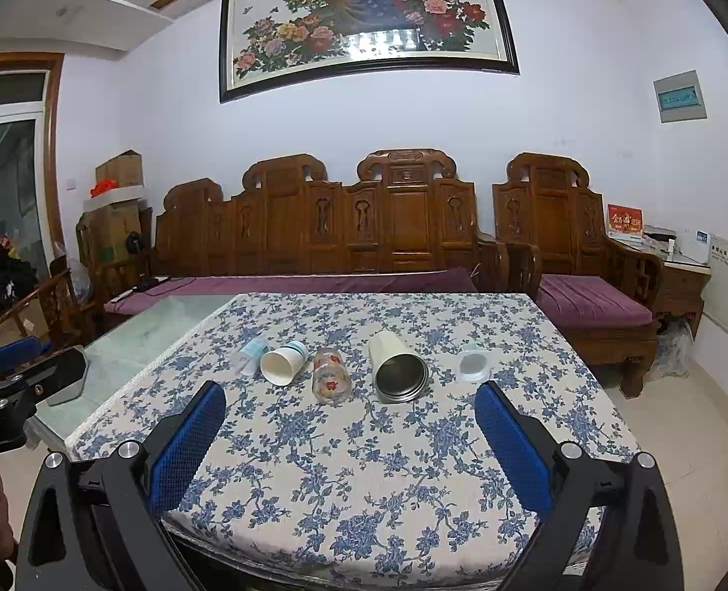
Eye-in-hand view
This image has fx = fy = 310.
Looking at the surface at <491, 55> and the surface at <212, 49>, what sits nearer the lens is the surface at <491, 55>.
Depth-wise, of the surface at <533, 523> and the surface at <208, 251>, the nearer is the surface at <533, 523>.
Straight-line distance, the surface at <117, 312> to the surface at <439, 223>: 1.81 metres.
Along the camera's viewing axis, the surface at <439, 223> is 1.53 metres out.
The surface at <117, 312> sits 1.30 metres from the camera.
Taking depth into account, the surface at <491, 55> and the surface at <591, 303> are 1.39 metres apart.
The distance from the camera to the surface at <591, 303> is 0.97 metres.
